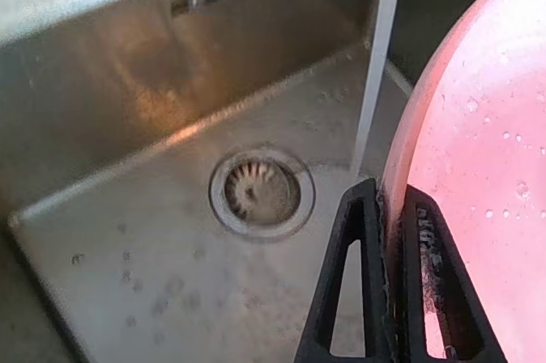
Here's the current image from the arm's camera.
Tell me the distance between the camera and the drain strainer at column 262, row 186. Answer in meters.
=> Maybe 0.597 metres.
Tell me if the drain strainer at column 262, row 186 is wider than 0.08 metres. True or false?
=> True
